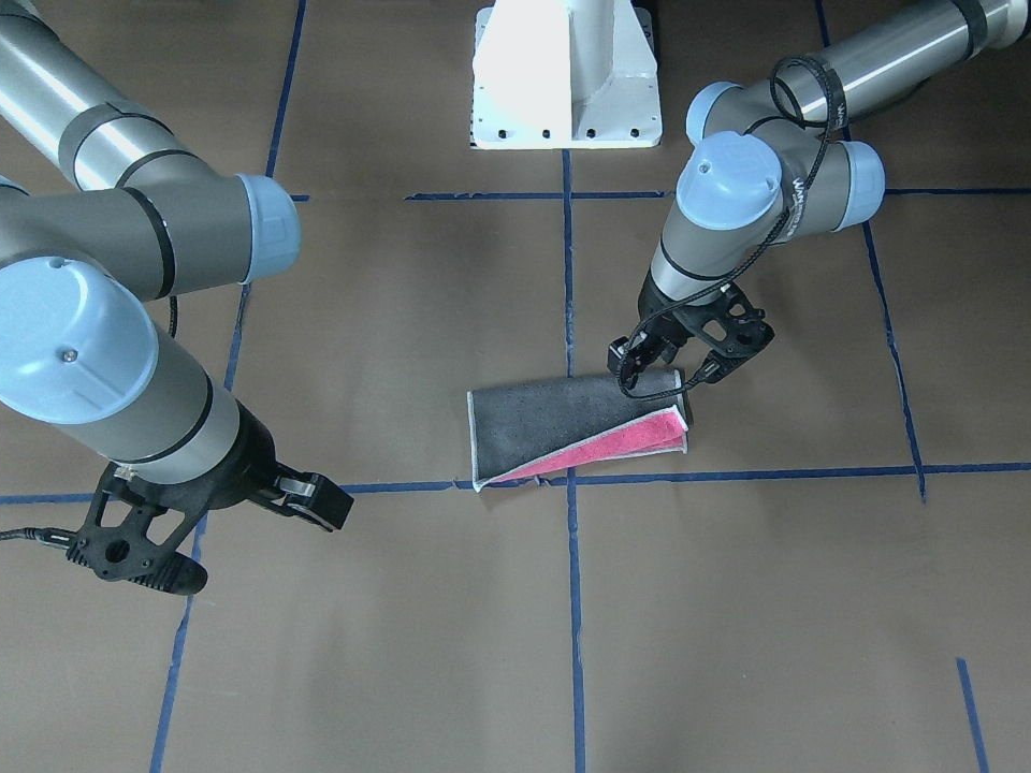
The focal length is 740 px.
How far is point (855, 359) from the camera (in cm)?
91.6
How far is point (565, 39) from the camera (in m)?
0.927
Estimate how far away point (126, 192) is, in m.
0.471
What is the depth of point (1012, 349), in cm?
92.6
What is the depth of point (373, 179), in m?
0.997
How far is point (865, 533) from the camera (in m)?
0.820
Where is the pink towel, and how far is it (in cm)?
(523, 429), 85.0 cm
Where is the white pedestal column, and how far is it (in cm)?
(548, 73), 100.5 cm
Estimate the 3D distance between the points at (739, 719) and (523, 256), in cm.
60.0
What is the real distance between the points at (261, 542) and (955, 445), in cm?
78.8
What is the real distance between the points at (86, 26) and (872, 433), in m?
1.240
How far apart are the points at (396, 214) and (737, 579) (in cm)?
63.0
